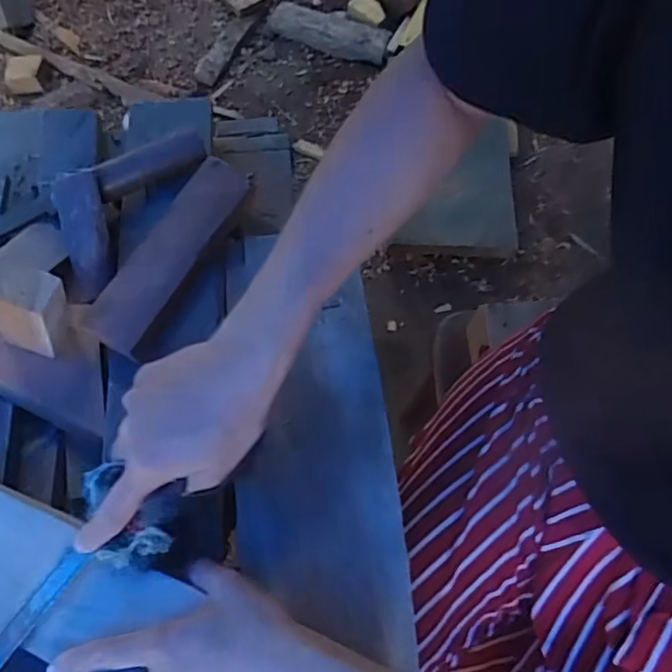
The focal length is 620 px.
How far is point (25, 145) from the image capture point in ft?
1.85

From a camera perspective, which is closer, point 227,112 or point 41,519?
point 41,519

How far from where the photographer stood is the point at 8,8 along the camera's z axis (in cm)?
147.4

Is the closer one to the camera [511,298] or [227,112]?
[511,298]

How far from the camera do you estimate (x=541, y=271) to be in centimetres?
130.3

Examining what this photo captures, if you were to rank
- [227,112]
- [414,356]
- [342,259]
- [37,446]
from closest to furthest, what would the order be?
[342,259], [37,446], [414,356], [227,112]

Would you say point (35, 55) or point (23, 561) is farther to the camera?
point (35, 55)

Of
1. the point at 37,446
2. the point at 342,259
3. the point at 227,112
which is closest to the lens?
the point at 342,259

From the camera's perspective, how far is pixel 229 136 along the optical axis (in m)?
0.65

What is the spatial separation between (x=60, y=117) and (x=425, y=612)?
1.785 feet

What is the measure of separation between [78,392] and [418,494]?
297 millimetres

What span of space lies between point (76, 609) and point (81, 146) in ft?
1.31

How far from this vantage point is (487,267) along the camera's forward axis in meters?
1.30

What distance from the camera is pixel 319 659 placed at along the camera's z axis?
0.32 metres

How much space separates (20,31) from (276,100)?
66.4cm

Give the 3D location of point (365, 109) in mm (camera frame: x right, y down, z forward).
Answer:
(17, -137, 379)

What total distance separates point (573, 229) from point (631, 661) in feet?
3.38

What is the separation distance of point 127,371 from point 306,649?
0.876 ft

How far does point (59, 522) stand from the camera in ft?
1.32

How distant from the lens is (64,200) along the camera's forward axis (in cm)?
49.9

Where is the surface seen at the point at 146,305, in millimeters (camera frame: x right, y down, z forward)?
(-149, -24, 474)

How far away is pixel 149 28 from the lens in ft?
5.05

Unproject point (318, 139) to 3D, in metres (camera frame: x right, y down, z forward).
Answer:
(-0.040, -0.441, 1.403)
